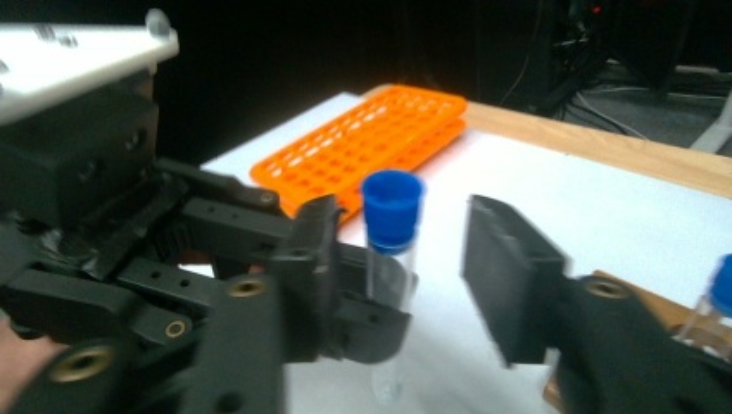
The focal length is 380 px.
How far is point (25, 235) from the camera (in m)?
0.114
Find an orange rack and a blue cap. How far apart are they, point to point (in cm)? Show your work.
Orange rack: pixel (387, 135), depth ≈ 41.1 cm
Blue cap: pixel (392, 188), depth ≈ 10.0 cm
Gap in the image plane ≈ 7.5 cm
Depth gap = 41.1 − 10.0 = 31.1 cm
Total distance = √(gap in the image plane² + depth gap²) = √(7.5² + 31.1²) = 32.0 cm
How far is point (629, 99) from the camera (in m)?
1.655
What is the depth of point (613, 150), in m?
0.420
